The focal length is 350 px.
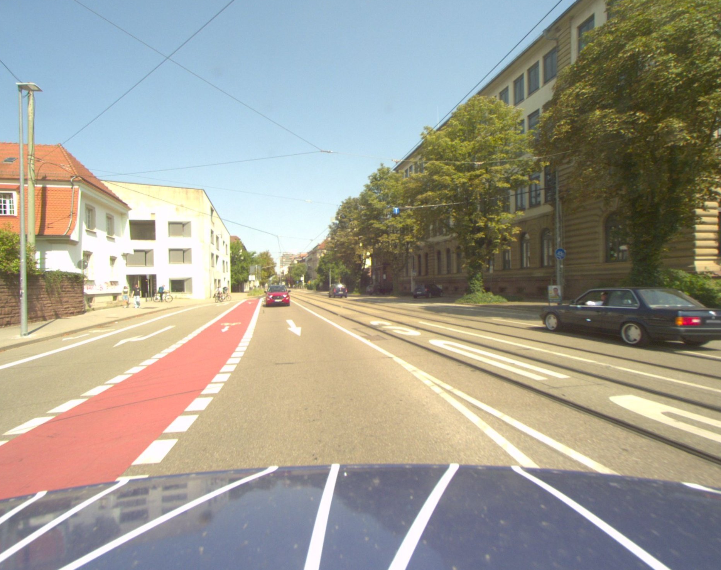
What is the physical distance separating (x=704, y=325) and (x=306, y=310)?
17.6 m

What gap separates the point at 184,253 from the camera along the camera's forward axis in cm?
4202

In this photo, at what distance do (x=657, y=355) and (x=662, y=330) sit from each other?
0.57 metres

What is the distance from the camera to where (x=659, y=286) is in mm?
15101

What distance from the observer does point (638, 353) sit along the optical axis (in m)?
8.22

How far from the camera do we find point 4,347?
32.3ft

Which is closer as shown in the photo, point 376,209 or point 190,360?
point 190,360

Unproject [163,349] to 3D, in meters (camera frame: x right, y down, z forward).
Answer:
(-5.56, 1.83, 9.47)

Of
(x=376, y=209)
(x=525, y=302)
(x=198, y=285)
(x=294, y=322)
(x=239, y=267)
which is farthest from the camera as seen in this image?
(x=239, y=267)

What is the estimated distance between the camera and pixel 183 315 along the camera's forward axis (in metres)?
20.4

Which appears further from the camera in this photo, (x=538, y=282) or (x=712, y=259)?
(x=538, y=282)

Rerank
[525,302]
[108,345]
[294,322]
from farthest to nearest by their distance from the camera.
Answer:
1. [525,302]
2. [294,322]
3. [108,345]

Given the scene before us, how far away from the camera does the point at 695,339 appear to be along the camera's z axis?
7033 millimetres

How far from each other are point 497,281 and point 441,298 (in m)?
5.09

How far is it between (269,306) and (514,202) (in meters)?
22.0

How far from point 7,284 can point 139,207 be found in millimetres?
30844

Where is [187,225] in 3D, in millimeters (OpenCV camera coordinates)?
(-21543, -7318, 42090)

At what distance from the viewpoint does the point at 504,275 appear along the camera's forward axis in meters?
31.8

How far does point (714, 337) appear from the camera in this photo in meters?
6.85

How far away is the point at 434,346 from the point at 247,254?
7209cm

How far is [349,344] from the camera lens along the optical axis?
9.52 metres

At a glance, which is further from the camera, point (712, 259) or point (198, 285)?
point (198, 285)

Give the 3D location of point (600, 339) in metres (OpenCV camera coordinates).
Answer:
(6.54, 1.50, 10.15)
